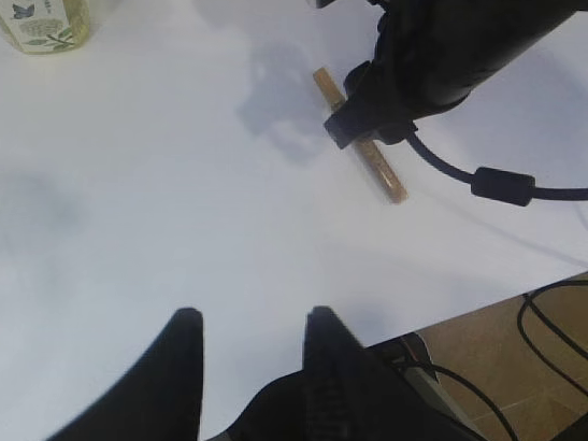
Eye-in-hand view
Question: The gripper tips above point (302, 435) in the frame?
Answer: yes

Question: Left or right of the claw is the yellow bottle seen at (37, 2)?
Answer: left

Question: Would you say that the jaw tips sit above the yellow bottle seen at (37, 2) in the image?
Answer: no

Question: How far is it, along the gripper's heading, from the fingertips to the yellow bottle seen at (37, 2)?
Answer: roughly 259 millimeters

